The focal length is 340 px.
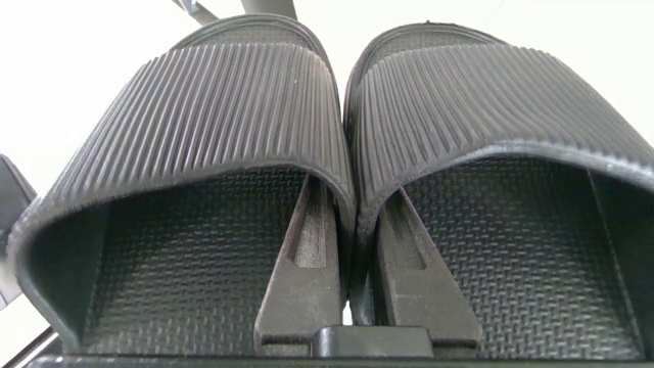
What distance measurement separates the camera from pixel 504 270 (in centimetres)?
10.5

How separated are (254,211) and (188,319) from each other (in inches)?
1.57

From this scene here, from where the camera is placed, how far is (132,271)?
0.105m

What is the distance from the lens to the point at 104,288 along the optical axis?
0.101 m

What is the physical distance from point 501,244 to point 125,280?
0.122m

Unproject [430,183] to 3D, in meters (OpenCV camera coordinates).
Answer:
(0.038, 0.000, 0.120)

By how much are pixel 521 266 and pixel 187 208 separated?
0.113 m

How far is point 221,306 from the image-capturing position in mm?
100

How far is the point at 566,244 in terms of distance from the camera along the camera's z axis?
109 mm

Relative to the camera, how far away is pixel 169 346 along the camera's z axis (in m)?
0.094

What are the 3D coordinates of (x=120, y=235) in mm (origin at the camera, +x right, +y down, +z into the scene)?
(-69, 18, 111)

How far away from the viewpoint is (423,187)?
4.70 inches

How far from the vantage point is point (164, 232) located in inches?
4.46

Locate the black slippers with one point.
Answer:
[245,112]

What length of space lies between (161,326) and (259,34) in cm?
10.7
